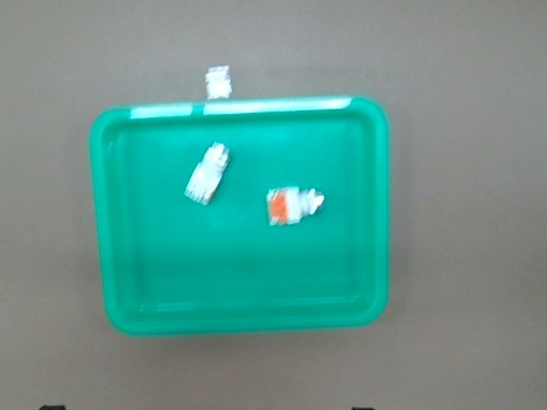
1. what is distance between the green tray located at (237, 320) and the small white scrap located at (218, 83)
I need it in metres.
Around 0.274 metres.
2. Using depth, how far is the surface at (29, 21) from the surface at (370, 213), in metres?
Around 0.439 metres.
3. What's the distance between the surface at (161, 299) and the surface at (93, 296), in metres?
Around 0.085 metres.
